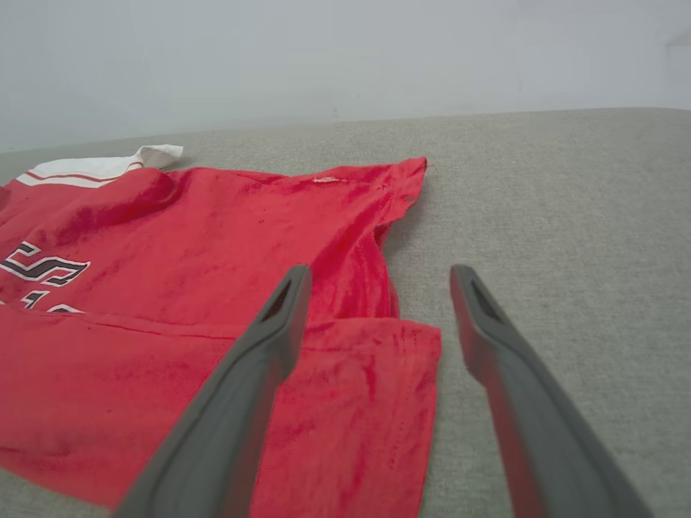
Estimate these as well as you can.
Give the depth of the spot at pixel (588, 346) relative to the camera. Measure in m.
Roughly 0.159 metres
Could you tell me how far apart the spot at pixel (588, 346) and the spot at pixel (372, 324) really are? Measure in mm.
Roughly 105 millimetres
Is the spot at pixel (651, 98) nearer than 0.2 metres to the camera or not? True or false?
False
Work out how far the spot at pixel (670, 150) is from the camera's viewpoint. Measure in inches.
Roughly 10.2 inches
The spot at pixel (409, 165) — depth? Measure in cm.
Roughly 25.6 centimetres
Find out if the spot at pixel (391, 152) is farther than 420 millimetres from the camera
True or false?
False
